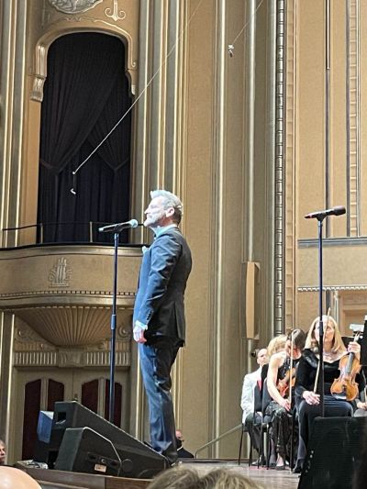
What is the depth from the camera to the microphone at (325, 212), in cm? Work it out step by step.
Edges: (305, 218), (346, 209)
Real size across the line of sight ~ 30.4 cm
Size in pixels = sqrt((346 - 305)**2 + (218 - 209)**2) = 42 px
Focal length ~ 960 px
Depth = focal length * real size / size in pixels = 960 * 30.4 / 42 = 694.9 cm
